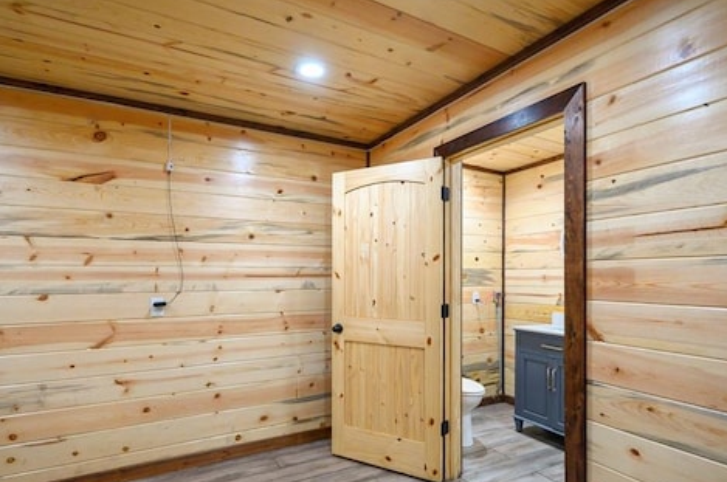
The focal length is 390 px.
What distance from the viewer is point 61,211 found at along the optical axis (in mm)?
2398

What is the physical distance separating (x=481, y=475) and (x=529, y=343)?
122 cm

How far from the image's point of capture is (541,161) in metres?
3.87

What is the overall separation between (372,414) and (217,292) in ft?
4.64

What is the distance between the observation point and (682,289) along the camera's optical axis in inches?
54.1

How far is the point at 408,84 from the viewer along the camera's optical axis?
96.0 inches

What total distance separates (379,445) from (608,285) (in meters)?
1.81

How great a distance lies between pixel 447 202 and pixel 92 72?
7.23 feet

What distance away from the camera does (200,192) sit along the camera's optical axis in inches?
110

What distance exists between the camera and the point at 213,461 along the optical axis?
8.62 ft

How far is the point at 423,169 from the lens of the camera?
8.50ft

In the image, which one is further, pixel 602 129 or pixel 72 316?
pixel 72 316

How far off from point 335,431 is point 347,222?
1.55m

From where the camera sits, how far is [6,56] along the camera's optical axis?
212 cm

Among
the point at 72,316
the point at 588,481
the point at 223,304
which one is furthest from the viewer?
the point at 223,304

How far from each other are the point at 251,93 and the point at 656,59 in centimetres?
208

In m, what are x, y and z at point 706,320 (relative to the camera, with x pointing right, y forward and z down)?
(1.16, 1.31, 0.27)

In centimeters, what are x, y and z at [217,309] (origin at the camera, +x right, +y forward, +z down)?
(-106, 277, 51)

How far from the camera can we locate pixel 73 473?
225 cm

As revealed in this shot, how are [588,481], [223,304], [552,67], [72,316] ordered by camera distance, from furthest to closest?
[223,304]
[72,316]
[552,67]
[588,481]

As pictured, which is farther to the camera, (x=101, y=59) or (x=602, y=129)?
(x=101, y=59)

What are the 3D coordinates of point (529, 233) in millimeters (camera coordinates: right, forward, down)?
(1662, 3930, -59)

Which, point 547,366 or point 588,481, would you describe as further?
point 547,366
